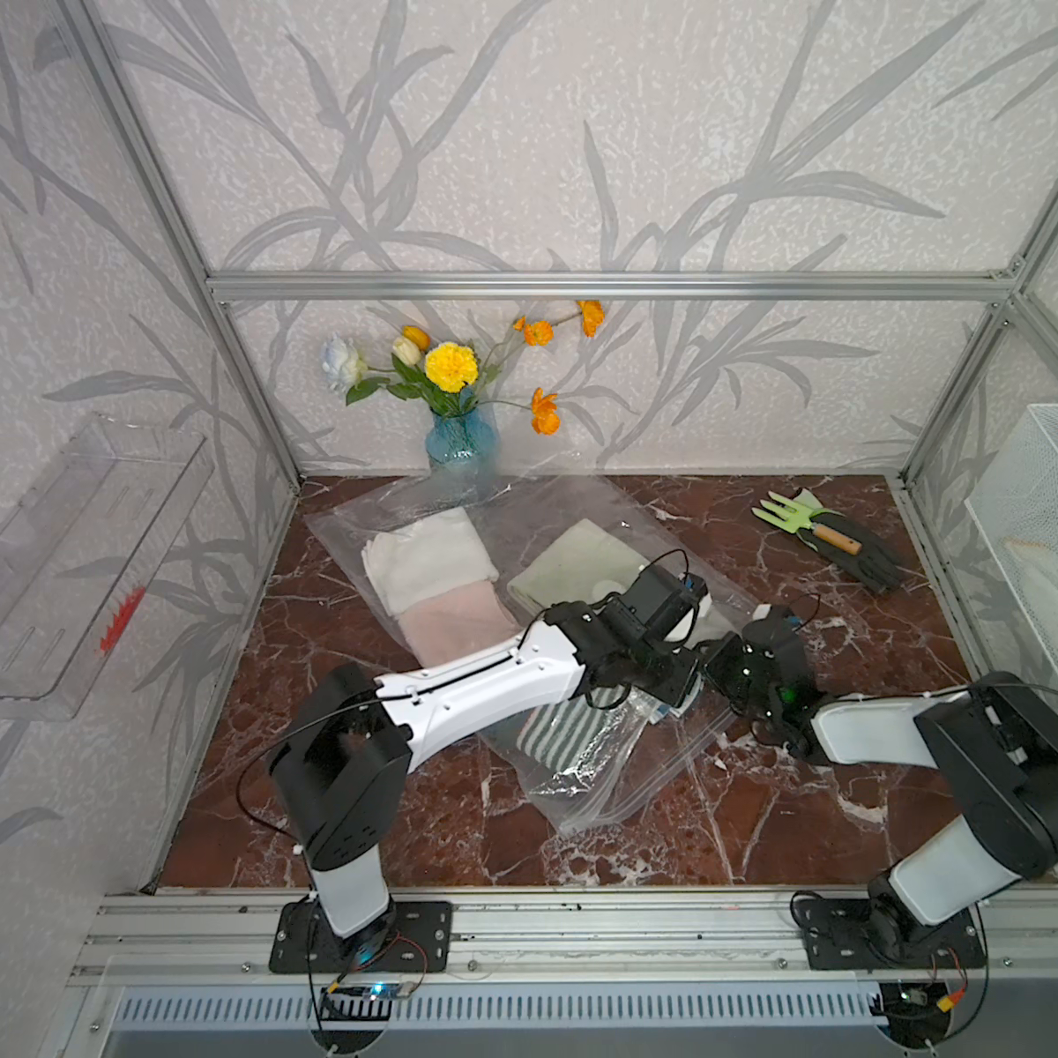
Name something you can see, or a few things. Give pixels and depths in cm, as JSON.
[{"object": "artificial flower bouquet", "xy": [448, 376], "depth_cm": 92.3}, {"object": "green garden fork wooden handle", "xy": [824, 533], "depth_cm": 112.2}, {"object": "blue glass vase", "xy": [457, 447], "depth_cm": 112.8}]
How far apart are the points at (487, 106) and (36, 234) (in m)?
0.521
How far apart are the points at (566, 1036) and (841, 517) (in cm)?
87.4
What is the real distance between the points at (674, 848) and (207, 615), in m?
0.763
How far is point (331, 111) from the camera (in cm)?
80.3
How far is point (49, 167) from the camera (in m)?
0.706
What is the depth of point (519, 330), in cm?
91.8
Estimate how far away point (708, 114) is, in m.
0.812
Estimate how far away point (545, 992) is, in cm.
71.9
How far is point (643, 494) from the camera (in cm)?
120.7
